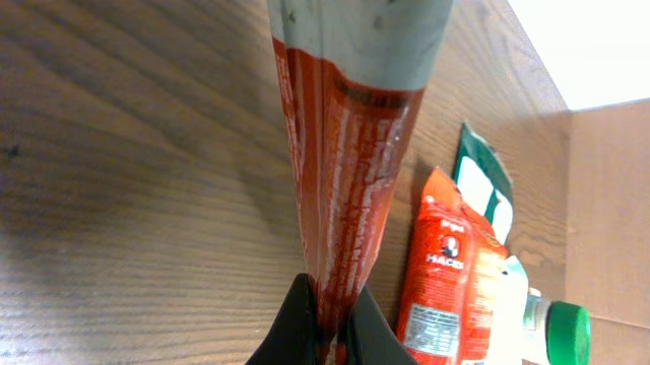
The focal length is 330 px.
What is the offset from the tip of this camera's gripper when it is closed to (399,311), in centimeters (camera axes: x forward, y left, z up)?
(15.9, -6.0, -6.6)

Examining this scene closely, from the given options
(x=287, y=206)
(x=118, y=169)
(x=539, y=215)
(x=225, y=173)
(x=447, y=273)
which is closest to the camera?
(x=118, y=169)

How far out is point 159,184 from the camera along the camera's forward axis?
145mm

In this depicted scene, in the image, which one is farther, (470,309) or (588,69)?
(588,69)

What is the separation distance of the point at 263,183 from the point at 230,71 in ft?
0.20

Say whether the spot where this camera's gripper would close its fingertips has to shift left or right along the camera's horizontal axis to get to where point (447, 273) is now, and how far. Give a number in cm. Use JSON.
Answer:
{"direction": "right", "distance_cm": 9.4}

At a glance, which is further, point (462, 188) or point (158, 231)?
point (462, 188)

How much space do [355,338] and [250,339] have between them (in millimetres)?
128

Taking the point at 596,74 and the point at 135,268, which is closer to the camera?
the point at 135,268

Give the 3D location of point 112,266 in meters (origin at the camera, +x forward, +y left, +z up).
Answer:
(0.131, 0.084, -0.034)

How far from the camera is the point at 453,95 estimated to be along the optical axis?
33.3cm

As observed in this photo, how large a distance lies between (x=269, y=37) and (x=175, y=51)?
0.06m

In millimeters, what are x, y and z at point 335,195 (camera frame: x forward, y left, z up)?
(61, -3, -3)

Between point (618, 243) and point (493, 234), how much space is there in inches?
18.91

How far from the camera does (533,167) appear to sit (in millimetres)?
508

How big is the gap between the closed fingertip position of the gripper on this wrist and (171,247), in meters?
0.09

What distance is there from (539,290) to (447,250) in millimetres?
387

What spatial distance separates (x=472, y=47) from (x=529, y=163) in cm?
23.1

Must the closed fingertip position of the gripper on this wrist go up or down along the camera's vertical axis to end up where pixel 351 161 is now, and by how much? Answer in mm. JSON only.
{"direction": "up", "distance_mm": 38}

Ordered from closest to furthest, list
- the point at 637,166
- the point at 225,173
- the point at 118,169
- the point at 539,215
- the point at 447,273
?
the point at 118,169
the point at 225,173
the point at 447,273
the point at 539,215
the point at 637,166

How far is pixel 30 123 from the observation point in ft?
0.38

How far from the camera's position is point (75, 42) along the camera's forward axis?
126 millimetres

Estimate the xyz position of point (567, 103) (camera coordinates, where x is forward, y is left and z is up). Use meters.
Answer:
(0.650, -0.488, 0.154)

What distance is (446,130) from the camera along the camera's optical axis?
32.1 cm

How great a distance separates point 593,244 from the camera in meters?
0.61

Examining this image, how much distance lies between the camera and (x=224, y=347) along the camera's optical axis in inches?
6.40

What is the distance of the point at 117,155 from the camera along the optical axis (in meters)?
0.13
